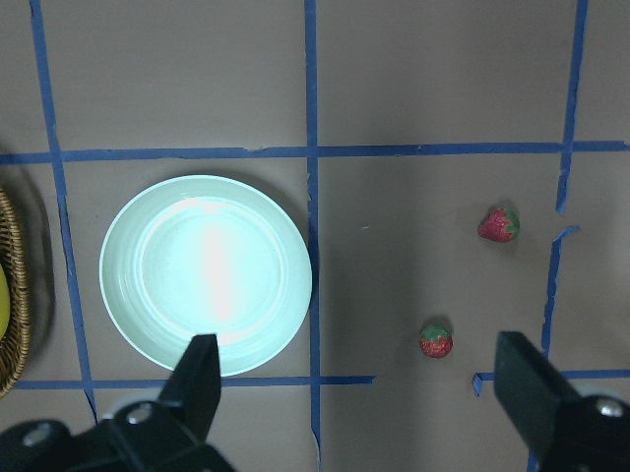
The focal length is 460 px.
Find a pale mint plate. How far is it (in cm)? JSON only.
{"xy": [202, 255], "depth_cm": 44.4}
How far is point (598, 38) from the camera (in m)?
0.410
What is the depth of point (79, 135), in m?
0.423
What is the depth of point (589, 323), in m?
0.471
